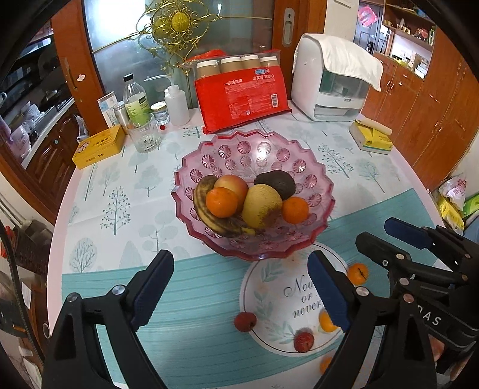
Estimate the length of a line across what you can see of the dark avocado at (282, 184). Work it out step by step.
True size ≈ 6.9 cm
Edges: (262, 173), (295, 192)
Apparent size = √((295 - 262)² + (192 - 173)²) = 38 px
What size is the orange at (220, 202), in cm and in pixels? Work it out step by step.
True size ≈ 4.5 cm
Edges: (205, 202), (238, 202)
Apparent size = 238 - 205 = 33 px
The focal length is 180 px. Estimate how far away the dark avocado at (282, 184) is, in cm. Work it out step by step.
Depth = focal length × true size / apparent size = 180 × 6.9 / 38 = 32.7 cm
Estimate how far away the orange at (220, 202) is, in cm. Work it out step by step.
Depth = focal length × true size / apparent size = 180 × 4.5 / 33 = 24.5 cm
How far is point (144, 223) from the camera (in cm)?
33.1
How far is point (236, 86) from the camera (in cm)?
40.8
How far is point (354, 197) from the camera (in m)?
0.364
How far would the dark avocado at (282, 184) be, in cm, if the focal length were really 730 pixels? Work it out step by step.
Depth = focal length × true size / apparent size = 730 × 6.9 / 38 = 132.6 cm
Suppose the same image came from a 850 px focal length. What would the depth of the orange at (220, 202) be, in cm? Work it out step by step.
Depth = focal length × true size / apparent size = 850 × 4.5 / 33 = 115.9 cm
